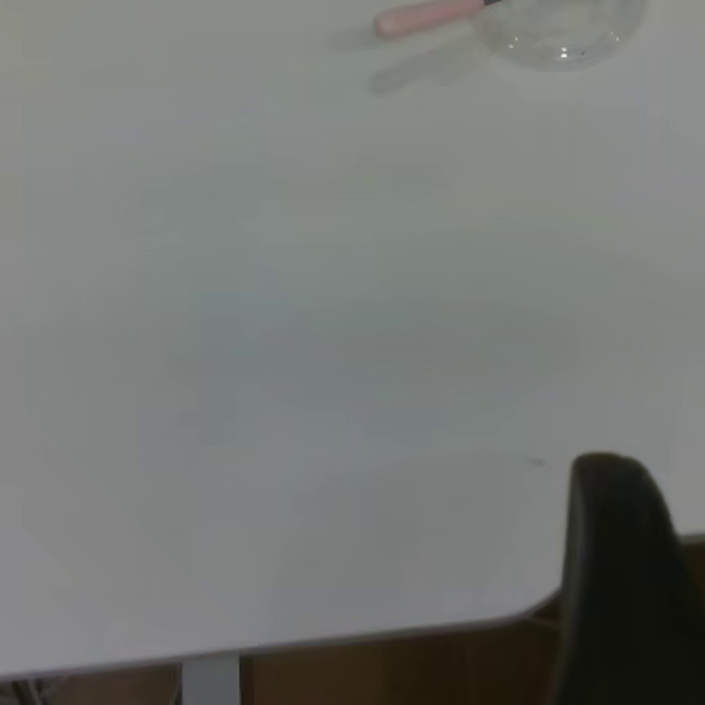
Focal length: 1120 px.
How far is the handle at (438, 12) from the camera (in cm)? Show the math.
Real size: about 5.6 cm
Edge pixels: (374, 28), (483, 1)
Size in pixels = sqrt((483 - 374)^2 + (28 - 1)^2) = 112 px
Depth = focal length * real size / size in pixels = 1120 * 5.6 / 112 = 56.0 cm
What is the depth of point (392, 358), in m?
0.493
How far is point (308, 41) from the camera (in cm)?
56.6
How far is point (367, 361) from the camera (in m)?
0.493
